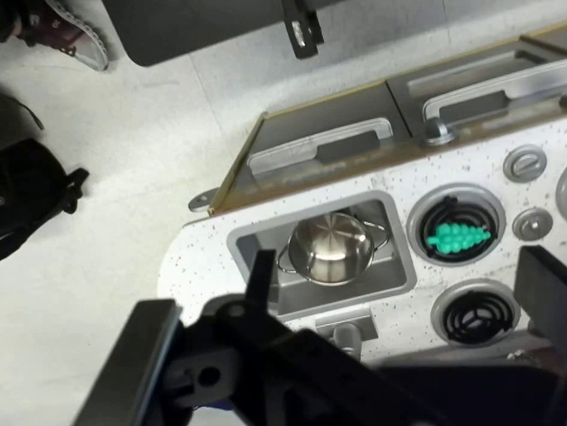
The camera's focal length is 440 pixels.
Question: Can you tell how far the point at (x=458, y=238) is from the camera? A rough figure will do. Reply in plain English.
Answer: Around 23 inches.

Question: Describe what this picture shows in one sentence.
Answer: A view from above of a toy kitchen with a shiny metal pot in its grey sink and a green bumpy object on one of its black coil burners, with part of a gripper in the foreground.

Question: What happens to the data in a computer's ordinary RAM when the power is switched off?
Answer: It is lost, because ordinary RAM only keeps data while it has power.

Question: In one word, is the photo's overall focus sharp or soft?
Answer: Soft

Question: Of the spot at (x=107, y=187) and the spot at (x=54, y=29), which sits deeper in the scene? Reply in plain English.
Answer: The spot at (x=107, y=187), it's more distant.

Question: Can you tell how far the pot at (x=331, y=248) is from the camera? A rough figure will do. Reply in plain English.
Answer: 27 inches.

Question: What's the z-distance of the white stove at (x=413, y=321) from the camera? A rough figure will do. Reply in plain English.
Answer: The white stove at (x=413, y=321) sits about 28 inches away.

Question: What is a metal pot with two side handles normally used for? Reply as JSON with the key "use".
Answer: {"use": "cooking food"}

